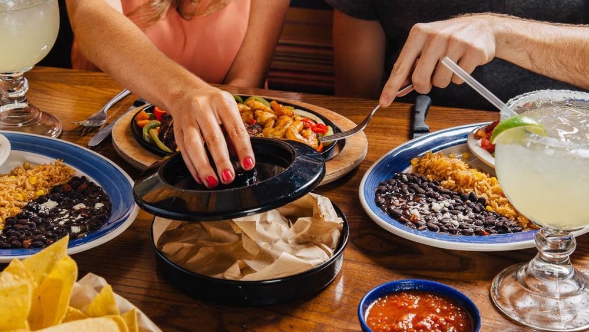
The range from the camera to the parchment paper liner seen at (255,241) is 35.5 inches.
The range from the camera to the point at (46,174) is 43.5 inches.
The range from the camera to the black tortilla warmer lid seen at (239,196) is 33.6 inches.
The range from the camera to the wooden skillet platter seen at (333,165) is 44.6 inches.
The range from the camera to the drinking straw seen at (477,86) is 38.1 inches.
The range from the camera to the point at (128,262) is 38.1 inches.
